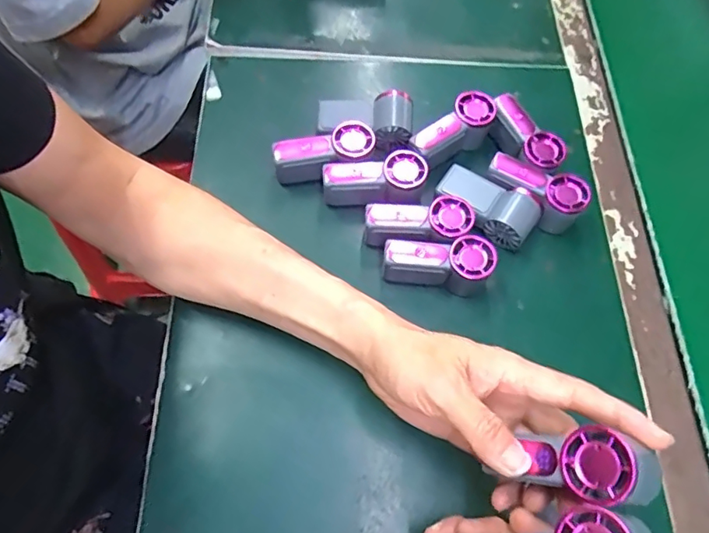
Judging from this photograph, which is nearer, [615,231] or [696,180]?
[615,231]

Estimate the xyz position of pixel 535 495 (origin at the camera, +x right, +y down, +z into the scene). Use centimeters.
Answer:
(11.0, 13.9, 32.1)

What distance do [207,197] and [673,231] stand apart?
1.864 feet

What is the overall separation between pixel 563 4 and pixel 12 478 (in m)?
0.747

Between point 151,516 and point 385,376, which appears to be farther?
point 151,516

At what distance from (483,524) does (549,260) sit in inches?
9.93

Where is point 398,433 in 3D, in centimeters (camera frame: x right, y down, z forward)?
(3.5, 13.2, 42.2)

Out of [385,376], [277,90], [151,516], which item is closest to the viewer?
[385,376]

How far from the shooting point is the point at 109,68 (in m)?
0.683

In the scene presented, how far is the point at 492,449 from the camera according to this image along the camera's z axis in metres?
0.307

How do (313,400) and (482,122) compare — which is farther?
(482,122)

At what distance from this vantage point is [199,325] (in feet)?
1.498

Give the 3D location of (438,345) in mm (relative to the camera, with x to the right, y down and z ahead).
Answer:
(53, 50, 334)

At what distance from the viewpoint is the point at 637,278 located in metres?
0.495

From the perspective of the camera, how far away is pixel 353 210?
498 millimetres

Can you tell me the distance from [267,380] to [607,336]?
0.291 m

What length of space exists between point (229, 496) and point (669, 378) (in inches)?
14.89

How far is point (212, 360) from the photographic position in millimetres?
445

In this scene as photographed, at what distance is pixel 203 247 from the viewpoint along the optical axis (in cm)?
40.7

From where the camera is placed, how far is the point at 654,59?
0.681 m

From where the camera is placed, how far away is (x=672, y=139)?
0.662 meters

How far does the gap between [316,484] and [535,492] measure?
16.9cm

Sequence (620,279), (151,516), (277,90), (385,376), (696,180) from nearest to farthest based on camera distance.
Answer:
(385,376)
(151,516)
(620,279)
(277,90)
(696,180)
